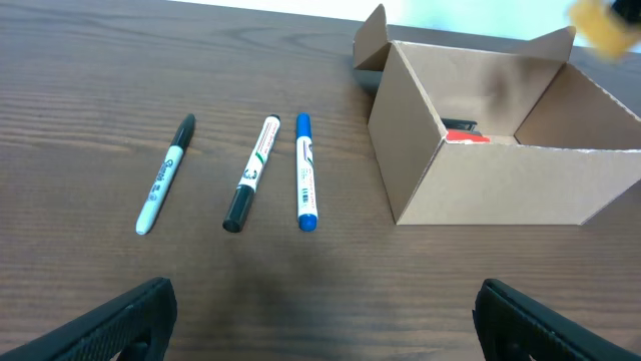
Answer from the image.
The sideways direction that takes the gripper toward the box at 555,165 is right.
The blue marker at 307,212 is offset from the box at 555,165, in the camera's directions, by 180mm left, 35mm down and 25mm forward.
